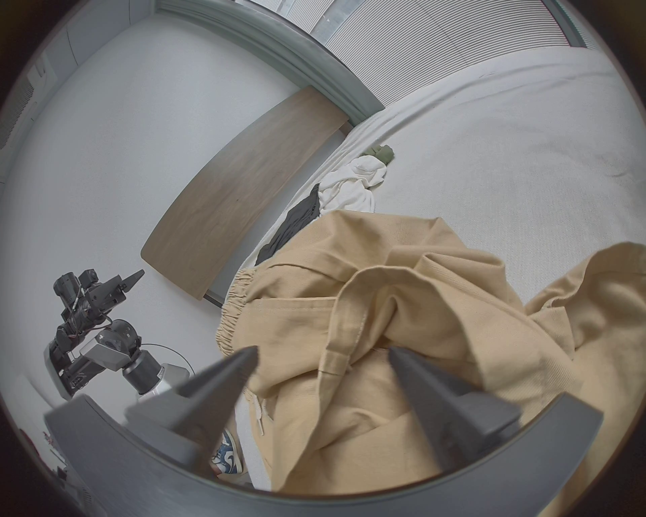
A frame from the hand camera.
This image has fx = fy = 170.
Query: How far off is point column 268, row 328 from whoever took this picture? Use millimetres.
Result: 112
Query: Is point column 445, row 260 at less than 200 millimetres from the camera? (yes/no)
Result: Yes
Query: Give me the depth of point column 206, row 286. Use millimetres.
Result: 744
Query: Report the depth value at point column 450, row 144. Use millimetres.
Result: 208
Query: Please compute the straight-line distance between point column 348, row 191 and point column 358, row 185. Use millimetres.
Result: 22
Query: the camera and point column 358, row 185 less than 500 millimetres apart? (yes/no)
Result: Yes
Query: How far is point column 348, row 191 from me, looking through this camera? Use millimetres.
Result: 307
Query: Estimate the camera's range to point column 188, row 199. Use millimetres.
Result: 687
